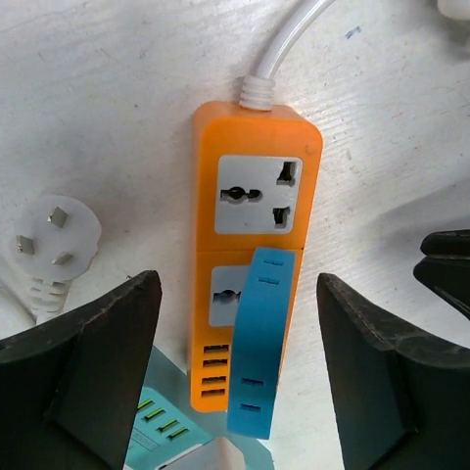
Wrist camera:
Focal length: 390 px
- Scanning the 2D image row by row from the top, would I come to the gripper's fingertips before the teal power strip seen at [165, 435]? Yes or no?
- Yes.
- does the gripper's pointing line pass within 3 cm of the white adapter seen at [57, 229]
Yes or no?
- No.
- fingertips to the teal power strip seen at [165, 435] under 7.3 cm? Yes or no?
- No.
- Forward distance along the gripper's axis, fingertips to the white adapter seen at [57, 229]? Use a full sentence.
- The white adapter seen at [57, 229] lies ahead of the gripper tips, along the gripper axis, by 0.02 m.
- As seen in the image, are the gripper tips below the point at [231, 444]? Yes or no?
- No.
